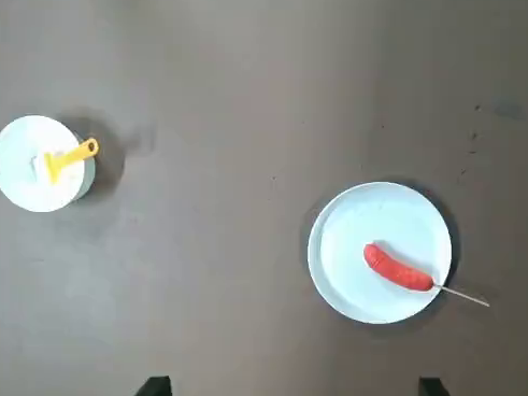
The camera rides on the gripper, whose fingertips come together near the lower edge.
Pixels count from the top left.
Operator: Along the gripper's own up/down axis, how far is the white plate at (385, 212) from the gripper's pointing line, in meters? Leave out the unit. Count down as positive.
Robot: -0.039
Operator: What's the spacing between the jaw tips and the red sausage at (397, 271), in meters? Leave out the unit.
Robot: 0.384
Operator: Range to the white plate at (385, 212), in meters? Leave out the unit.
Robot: 0.540
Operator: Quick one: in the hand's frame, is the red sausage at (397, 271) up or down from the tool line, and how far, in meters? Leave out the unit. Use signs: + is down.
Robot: 0.034
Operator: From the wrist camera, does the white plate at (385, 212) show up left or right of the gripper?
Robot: right
